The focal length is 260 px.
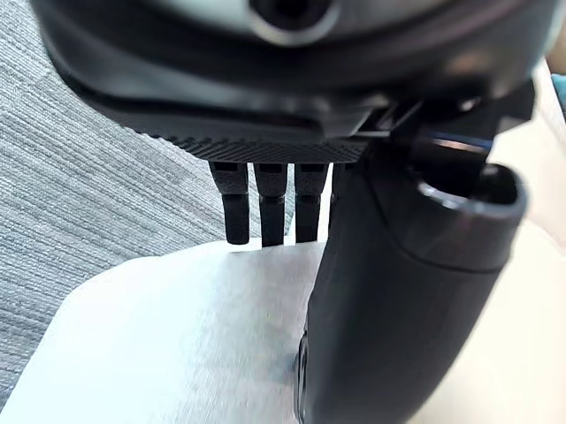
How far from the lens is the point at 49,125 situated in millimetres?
342

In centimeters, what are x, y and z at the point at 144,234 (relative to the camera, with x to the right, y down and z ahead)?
(-22.0, 1.2, 38.8)

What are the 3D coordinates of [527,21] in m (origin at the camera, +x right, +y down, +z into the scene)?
(0.036, -0.032, 0.039)

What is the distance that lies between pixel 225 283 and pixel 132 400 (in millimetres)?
68

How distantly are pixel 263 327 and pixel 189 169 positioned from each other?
1.263 feet

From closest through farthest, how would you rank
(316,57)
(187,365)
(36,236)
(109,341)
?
(316,57)
(187,365)
(109,341)
(36,236)

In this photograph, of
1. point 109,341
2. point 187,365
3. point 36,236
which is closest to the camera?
point 187,365

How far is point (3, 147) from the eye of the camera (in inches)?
12.19

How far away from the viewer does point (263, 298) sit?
0.140 meters

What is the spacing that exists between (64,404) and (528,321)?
0.867 feet

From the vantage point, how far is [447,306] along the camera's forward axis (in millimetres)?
46

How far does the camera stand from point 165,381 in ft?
0.405

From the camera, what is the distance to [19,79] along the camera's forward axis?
1.079ft

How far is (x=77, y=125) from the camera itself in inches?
14.17

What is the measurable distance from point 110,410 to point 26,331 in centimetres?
27.7

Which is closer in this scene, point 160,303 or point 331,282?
point 331,282

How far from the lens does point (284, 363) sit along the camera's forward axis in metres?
0.117

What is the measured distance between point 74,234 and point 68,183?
68mm

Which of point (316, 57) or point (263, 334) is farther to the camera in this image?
point (263, 334)

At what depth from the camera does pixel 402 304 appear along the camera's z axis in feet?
0.157

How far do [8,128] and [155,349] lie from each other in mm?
380

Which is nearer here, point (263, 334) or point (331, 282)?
point (331, 282)

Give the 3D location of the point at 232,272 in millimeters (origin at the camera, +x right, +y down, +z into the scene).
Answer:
(-38, 29, 163)
